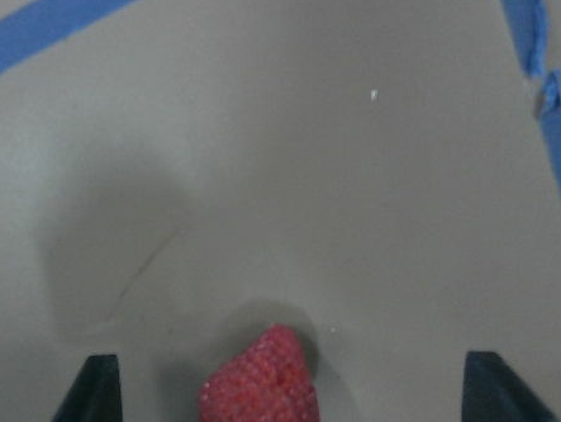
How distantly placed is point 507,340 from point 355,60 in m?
0.092

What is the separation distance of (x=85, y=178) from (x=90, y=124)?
1.3cm

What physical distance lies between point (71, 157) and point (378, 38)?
0.078 meters

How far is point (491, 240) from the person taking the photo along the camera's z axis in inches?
6.39

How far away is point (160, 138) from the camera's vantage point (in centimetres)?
14.1

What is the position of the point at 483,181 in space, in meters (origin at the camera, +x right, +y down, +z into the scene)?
(0.052, -0.008, 0.157)

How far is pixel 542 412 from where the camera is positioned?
0.381ft

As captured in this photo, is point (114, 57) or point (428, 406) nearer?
point (114, 57)

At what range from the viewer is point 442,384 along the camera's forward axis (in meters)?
0.174

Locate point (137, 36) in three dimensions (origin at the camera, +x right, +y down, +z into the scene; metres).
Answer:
(-0.032, -0.040, 0.134)

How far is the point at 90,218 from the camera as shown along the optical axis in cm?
14.4

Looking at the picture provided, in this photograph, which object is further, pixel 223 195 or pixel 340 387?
pixel 340 387

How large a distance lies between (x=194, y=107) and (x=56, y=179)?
3.8 centimetres

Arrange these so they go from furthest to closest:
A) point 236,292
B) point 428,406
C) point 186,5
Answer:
point 428,406 > point 236,292 > point 186,5

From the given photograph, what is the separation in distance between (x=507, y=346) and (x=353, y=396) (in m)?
0.047

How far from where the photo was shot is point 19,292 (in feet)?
0.481

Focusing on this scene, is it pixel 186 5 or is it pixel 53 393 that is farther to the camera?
pixel 53 393

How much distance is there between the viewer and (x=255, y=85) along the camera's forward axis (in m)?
0.141

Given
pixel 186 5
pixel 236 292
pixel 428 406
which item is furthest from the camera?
pixel 428 406

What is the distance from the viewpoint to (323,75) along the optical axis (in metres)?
0.143

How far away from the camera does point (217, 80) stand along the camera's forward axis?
0.139 m

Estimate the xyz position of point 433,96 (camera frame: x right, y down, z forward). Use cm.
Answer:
(3.7, -2.8, 14.8)

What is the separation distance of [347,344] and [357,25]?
0.084m
